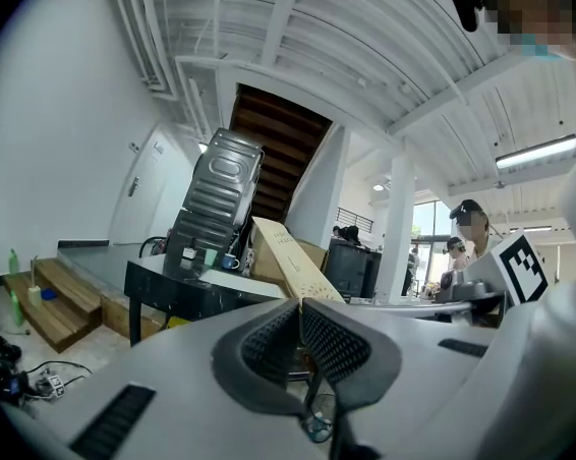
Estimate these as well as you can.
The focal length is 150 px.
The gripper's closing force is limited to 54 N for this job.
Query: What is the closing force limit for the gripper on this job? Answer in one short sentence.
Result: The gripper's closing force is limited to 54 N.
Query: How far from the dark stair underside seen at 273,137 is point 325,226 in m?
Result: 1.51
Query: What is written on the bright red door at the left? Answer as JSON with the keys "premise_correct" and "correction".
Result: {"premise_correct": false, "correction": "The door at the left is white, not bright red."}
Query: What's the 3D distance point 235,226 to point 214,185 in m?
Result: 0.40
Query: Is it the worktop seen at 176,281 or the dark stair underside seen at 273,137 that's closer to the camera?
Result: worktop
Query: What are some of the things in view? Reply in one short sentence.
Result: There is a gripper, tables, a staircase, a white door, wooden steps, a few people and a marker cube.
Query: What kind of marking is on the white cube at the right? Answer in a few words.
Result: A black-and-white square fiducial pattern
